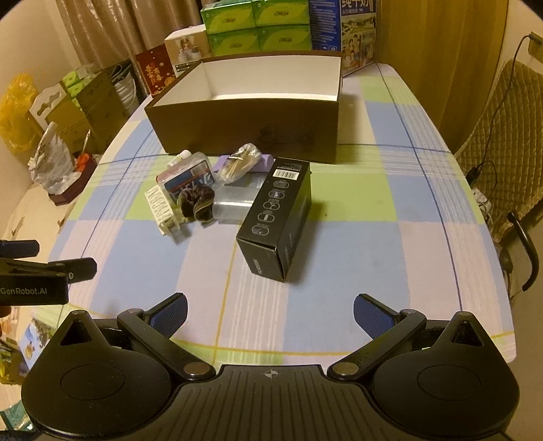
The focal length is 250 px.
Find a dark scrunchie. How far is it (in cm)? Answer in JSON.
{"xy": [199, 201], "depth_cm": 34.6}
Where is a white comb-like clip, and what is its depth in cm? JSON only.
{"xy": [162, 210], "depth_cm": 33.3}
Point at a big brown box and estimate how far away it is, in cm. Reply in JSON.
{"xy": [244, 125], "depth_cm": 37.7}
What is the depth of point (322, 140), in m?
0.368
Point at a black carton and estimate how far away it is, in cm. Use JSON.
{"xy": [277, 217], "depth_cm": 25.5}
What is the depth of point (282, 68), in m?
0.488
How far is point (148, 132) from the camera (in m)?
0.547
